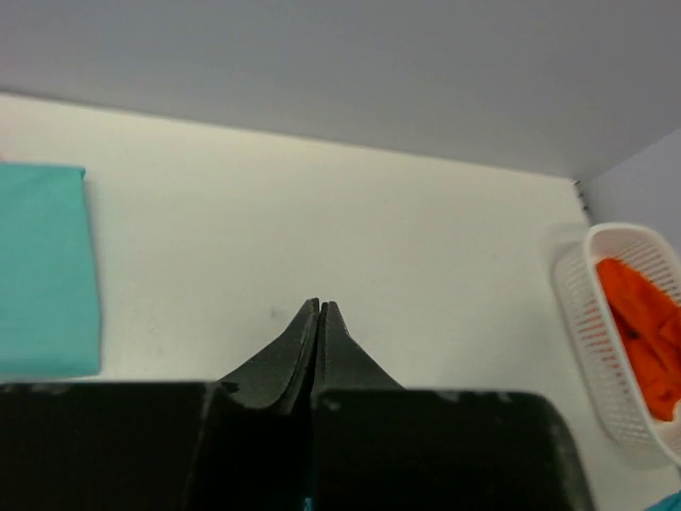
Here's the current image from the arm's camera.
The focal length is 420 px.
Query: So how far away from us is the spot at 369,339 in this picture? Reply in plain English.
Result: It's roughly 52.5 centimeters from the lens.
Query: checking depth order, the spot at 519,355 or the spot at 486,169 nearer the camera? Reply in plain English.
Result: The spot at 519,355, by the look of it.
Query: Say the depth of the spot at 638,212. Reply in plain English.
Result: It's roughly 76.3 centimeters from the lens.
Query: the depth at the spot at 233,55? Reply in plain English.
Result: Somewhere near 44.8 centimeters.
Query: Between the spot at 499,30 and the spot at 596,207, which is nearer the lens? Reply in plain English.
Result: The spot at 499,30 is nearer the lens.
